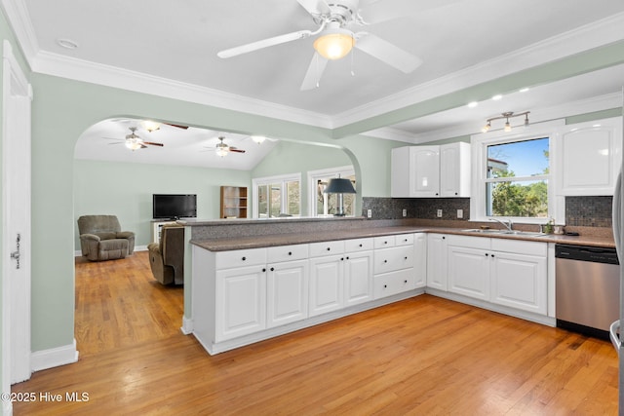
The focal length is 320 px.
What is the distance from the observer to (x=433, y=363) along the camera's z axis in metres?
2.46

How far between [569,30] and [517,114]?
1.97 meters

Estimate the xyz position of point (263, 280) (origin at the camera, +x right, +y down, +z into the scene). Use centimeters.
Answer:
(-42, 63, 279)

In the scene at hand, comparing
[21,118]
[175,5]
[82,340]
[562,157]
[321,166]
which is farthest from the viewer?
[321,166]

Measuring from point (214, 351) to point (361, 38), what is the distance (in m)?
2.51

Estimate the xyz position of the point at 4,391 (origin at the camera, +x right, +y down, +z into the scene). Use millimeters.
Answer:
(-1563, 931, 1626)

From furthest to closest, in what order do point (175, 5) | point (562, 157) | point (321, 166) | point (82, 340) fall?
point (321, 166), point (562, 157), point (82, 340), point (175, 5)

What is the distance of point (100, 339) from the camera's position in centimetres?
286

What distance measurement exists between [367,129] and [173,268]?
3.27 meters

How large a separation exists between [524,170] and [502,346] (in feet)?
7.93

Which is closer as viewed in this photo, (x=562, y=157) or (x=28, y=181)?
(x=28, y=181)

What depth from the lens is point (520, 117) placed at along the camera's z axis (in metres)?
4.00

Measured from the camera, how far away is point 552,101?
11.5ft

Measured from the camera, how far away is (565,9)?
1882 mm

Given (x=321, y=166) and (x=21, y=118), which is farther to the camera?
(x=321, y=166)

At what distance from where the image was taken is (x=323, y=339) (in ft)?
9.50

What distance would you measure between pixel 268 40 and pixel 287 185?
6403mm

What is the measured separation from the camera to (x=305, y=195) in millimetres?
7289

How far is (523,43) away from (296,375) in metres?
2.87

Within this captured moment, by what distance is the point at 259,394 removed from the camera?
2082 millimetres

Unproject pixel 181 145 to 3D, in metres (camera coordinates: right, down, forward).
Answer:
(-3.08, -1.47, 7.56)

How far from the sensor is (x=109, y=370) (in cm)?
235

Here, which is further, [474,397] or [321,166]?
[321,166]
